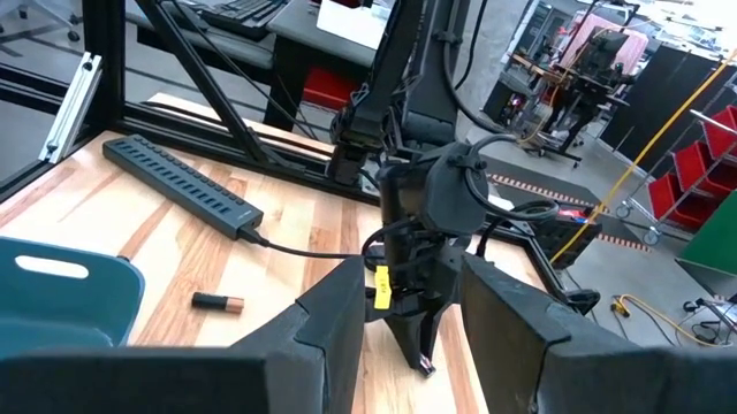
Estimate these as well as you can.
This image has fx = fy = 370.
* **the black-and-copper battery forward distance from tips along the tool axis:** 216 mm
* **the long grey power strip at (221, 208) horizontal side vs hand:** left
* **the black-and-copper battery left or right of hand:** left
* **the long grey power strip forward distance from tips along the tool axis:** 340 mm
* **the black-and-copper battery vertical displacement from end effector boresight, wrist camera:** down: 159 mm
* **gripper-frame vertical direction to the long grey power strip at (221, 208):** down
